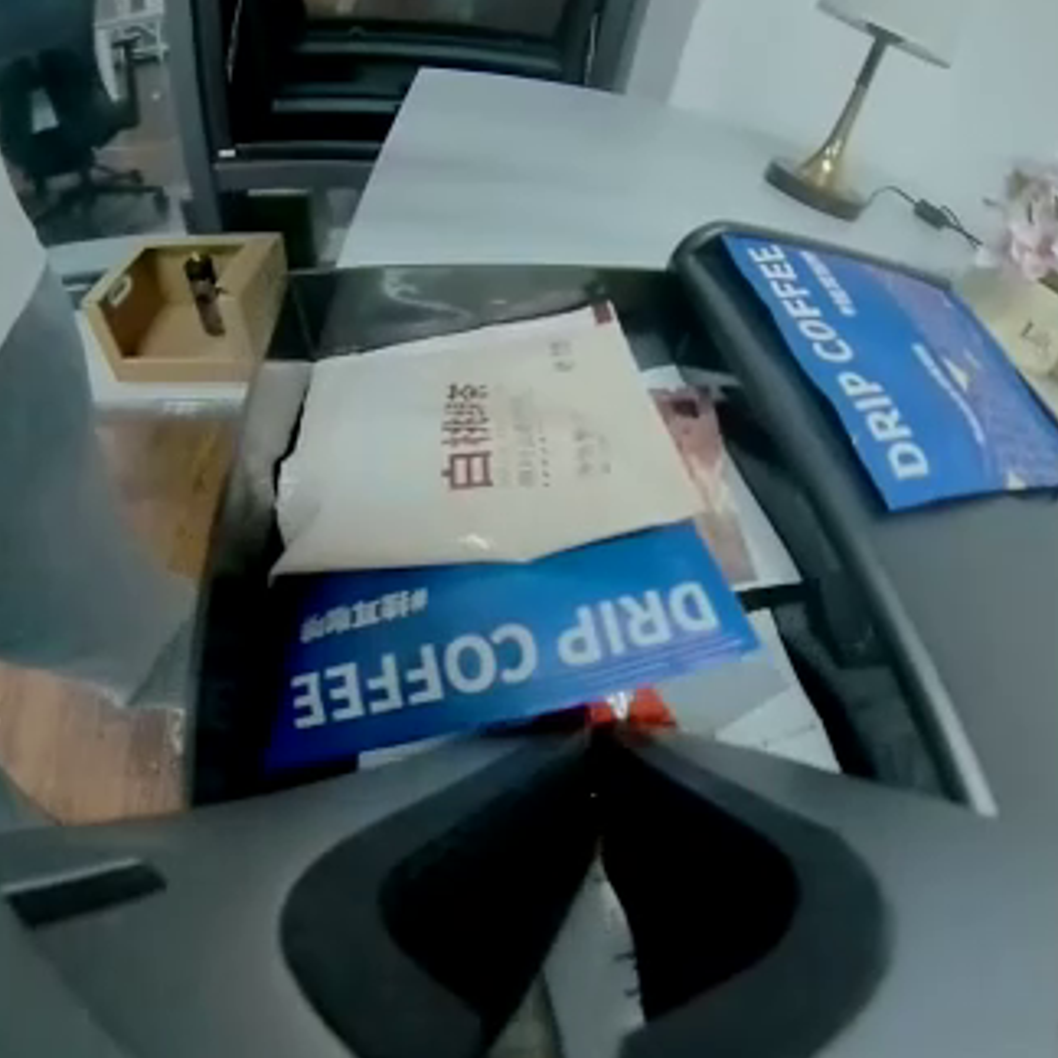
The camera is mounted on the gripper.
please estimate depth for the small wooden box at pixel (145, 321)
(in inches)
It's about 38.6 inches away.
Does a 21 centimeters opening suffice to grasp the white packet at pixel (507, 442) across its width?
yes
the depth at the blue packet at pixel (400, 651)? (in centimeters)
9.3 centimeters from the camera.
